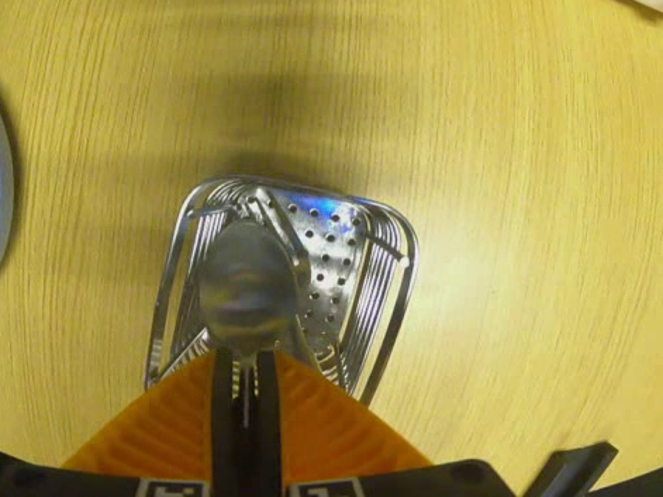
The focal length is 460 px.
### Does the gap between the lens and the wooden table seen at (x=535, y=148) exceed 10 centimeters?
Yes

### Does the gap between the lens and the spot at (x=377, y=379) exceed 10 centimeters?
Yes

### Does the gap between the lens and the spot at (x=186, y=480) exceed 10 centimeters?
No

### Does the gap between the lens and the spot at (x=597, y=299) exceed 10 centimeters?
Yes

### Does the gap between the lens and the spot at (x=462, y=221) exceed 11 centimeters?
Yes

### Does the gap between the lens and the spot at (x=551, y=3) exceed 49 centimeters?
No

